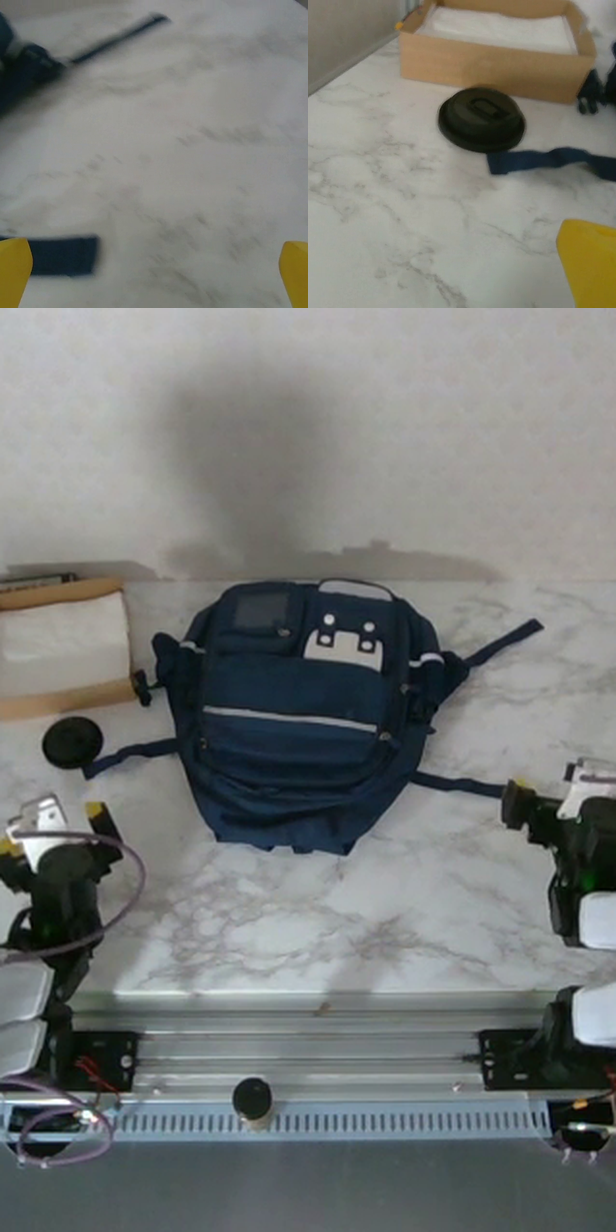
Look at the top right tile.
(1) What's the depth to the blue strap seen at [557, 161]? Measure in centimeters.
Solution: Close to 21.0 cm.
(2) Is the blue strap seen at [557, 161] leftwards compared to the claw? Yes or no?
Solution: no
